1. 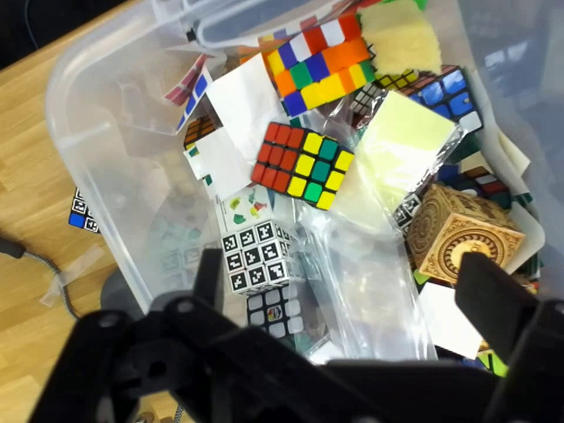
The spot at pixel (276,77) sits 37 cm from the camera.
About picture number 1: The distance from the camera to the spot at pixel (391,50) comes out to 34 cm.
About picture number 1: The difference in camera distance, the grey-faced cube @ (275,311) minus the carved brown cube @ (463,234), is 7 cm.
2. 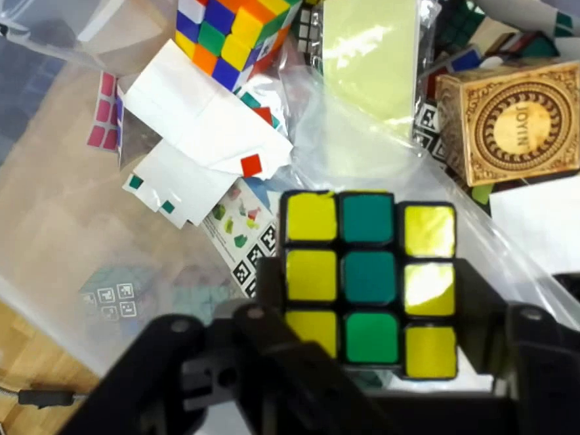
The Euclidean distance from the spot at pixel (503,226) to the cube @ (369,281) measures 17 cm.
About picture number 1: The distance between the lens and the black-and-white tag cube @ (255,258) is 39 cm.
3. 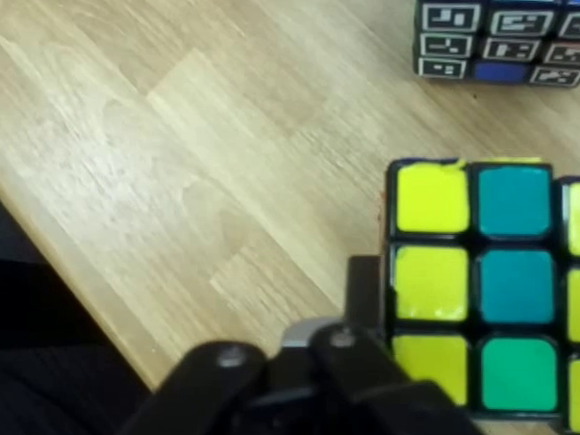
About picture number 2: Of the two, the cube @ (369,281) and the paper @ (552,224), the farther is the paper.
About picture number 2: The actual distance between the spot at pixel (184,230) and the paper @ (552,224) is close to 26 cm.
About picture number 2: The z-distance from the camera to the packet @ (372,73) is 31 cm.
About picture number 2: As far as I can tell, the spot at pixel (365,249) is 15 cm from the camera.
